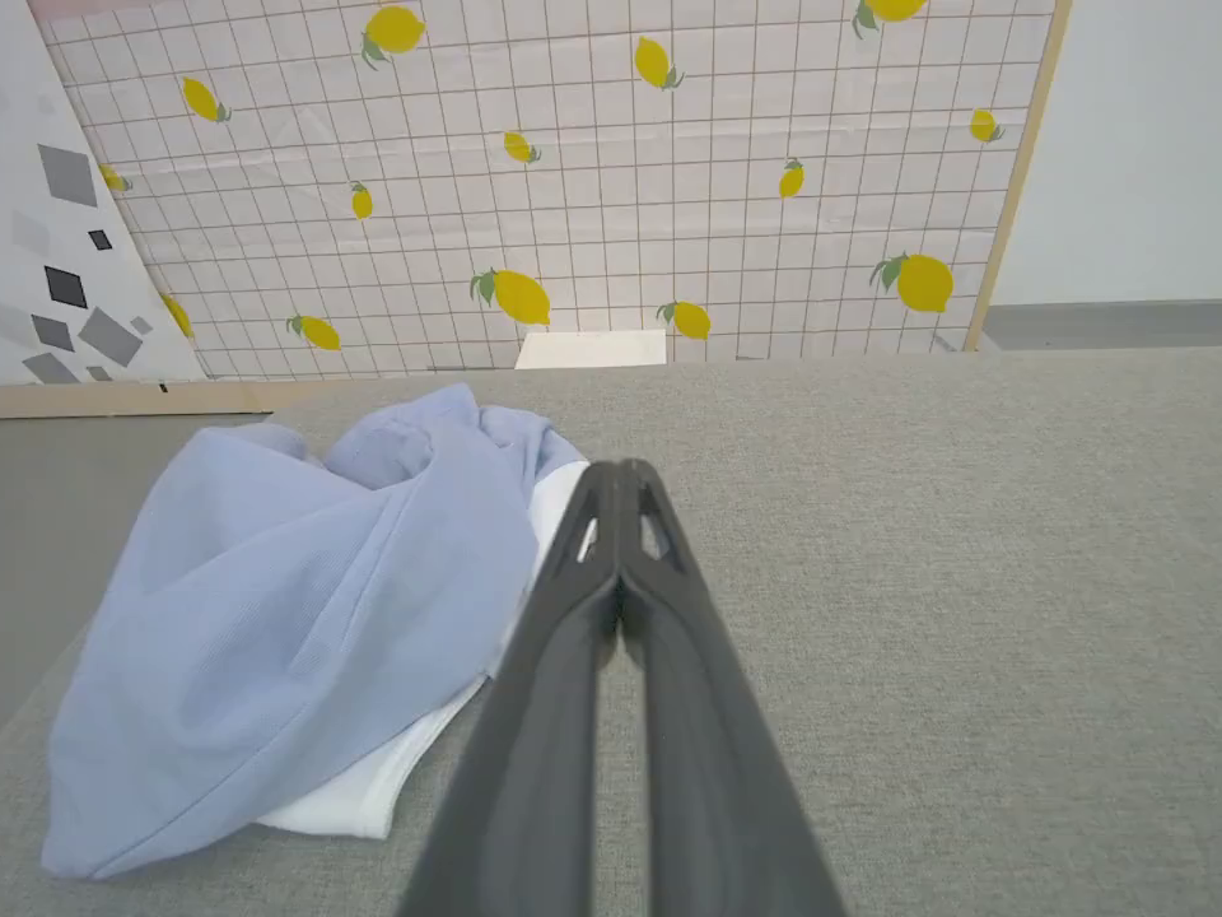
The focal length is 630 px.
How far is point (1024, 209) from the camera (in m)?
0.942
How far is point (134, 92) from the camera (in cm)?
76.7
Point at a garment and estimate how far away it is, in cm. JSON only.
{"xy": [309, 606], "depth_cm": 20.9}
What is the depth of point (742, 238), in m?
0.826
